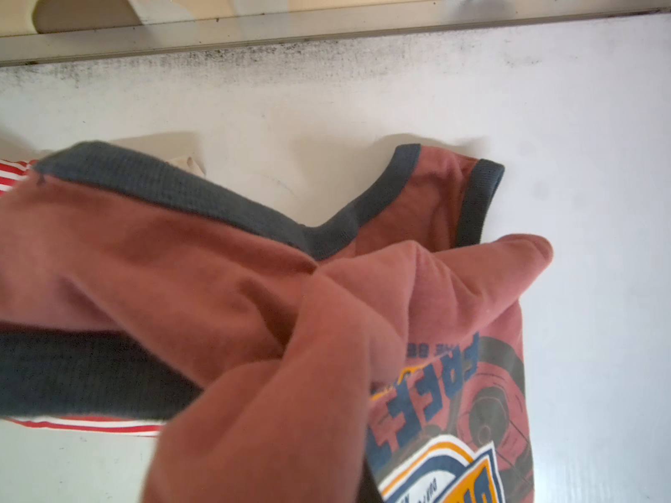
1. Say how far the point at column 459, row 473 is from the point at column 488, row 390. In centimetres, please.
4.7 cm
2. How far does the point at column 449, row 221 sit from the point at column 180, row 50, in centimetres?
24.5 cm
3. What's the distance to the point at column 459, row 473 from the camera position, in centimetres?
14.7 cm
